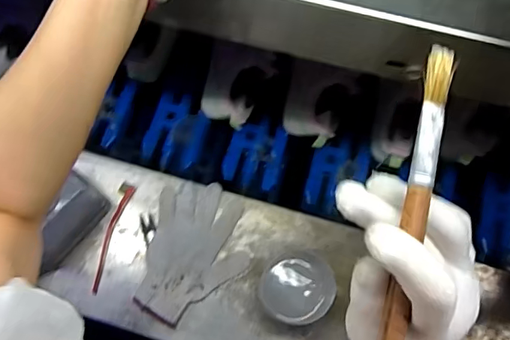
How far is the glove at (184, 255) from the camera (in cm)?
65.7
